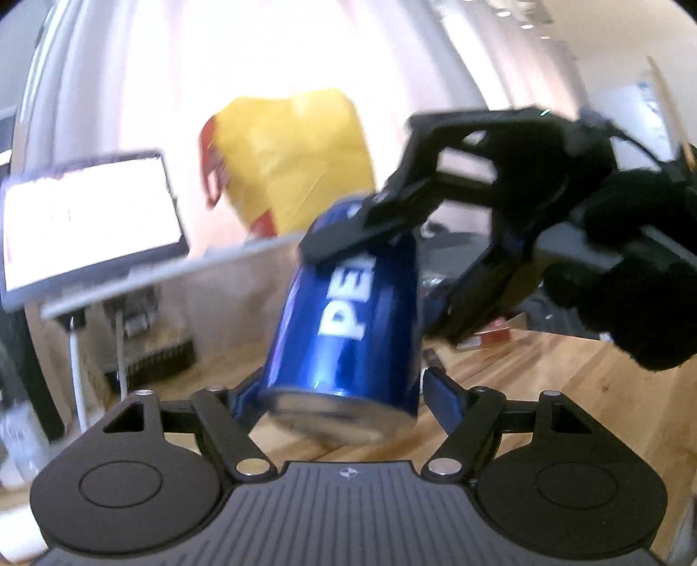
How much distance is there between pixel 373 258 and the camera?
0.420ft

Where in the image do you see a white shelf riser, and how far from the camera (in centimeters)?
(174, 270), 30.4 centimeters

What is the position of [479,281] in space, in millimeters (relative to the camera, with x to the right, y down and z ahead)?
(76, -8, 178)

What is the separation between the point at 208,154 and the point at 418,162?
1.376ft

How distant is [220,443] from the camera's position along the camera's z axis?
0.067 meters

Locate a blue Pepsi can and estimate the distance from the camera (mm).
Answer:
(349, 322), 114 mm

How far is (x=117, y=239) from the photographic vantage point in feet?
0.992

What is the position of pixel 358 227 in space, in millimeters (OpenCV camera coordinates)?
(4, -26, 125)

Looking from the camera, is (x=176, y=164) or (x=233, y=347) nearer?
(x=176, y=164)

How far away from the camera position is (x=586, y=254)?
0.121 meters

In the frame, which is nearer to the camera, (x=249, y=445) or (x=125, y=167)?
(x=249, y=445)

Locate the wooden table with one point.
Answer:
[569, 389]

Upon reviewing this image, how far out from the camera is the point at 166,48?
59.4 centimetres

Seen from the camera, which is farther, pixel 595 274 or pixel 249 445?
pixel 595 274

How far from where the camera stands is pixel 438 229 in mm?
818

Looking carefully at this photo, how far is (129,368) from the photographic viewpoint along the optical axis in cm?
57.0

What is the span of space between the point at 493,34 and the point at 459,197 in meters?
1.752

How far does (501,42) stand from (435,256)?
1.369 meters

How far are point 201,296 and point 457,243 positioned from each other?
25.05 inches

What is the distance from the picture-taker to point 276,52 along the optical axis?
723 millimetres

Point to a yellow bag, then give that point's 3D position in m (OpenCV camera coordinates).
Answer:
[301, 161], at (-0.062, -0.174, 0.399)
